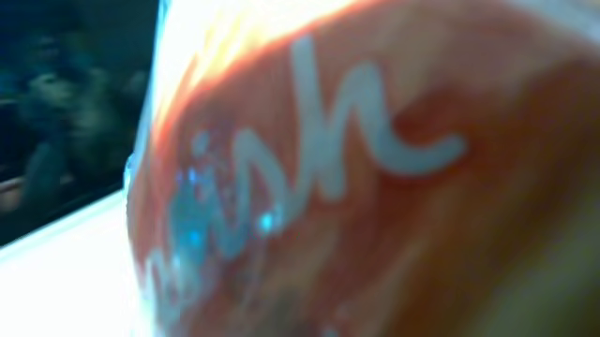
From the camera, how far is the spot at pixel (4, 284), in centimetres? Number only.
35.2
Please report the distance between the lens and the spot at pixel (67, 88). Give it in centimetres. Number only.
85.7
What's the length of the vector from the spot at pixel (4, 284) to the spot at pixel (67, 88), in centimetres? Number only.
70.2
